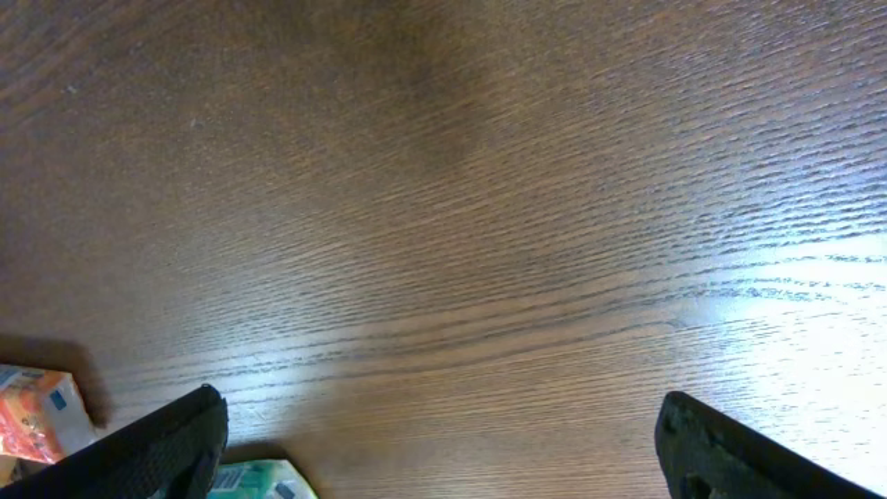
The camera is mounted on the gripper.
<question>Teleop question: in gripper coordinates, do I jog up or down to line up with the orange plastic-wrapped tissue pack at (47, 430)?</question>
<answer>down</answer>
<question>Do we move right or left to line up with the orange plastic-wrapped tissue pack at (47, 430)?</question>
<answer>left</answer>
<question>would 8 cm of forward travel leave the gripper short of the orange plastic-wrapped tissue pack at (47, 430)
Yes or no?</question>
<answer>yes</answer>
